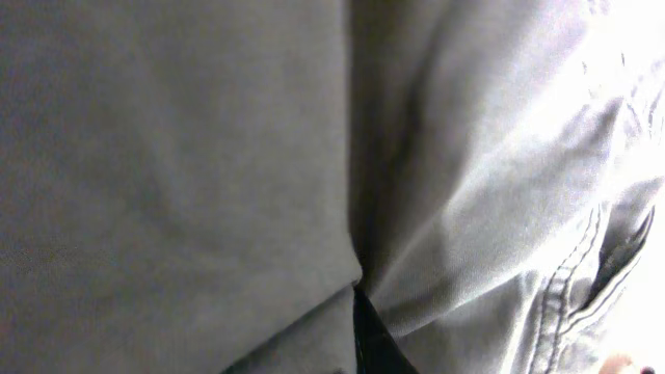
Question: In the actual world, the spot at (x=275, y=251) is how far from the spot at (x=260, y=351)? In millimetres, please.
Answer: 28 mm

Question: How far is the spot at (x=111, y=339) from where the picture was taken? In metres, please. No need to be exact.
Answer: 0.07 m

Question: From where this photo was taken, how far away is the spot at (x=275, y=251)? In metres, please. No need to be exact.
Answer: 0.09 m

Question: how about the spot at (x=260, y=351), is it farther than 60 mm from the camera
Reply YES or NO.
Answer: YES

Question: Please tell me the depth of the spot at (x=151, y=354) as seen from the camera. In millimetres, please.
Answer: 76 mm

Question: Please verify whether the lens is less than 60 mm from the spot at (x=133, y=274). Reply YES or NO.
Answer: NO

